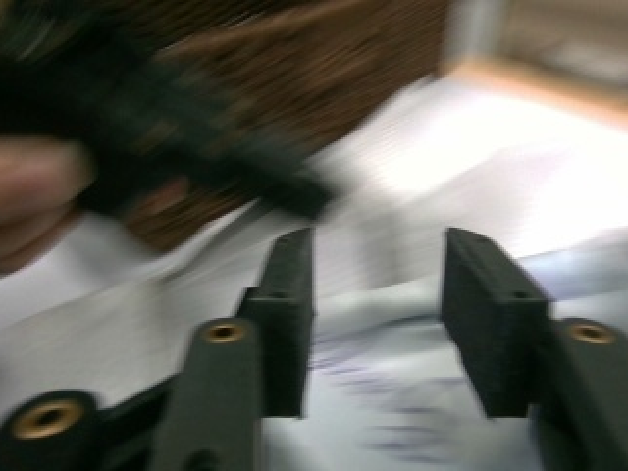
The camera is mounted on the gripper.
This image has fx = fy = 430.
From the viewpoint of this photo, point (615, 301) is 23.0 centimetres away.
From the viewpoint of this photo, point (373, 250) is 26.9 centimetres away.
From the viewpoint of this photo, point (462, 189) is 31.2 centimetres away.
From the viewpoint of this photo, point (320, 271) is 25.8 centimetres away.
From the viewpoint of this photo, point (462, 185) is 31.6 centimetres away.
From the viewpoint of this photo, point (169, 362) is 22.4 centimetres away.
